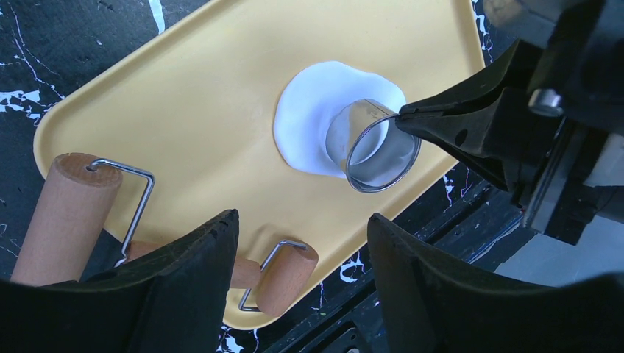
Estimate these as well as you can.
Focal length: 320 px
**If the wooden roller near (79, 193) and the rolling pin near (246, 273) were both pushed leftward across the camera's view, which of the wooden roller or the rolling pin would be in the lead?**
the wooden roller

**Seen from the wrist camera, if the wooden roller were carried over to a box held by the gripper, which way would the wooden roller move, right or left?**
right

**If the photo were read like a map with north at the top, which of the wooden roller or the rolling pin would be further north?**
the wooden roller

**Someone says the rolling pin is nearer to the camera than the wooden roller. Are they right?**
no

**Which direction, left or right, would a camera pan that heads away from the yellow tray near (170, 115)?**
right

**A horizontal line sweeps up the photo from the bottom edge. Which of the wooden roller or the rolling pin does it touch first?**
the rolling pin

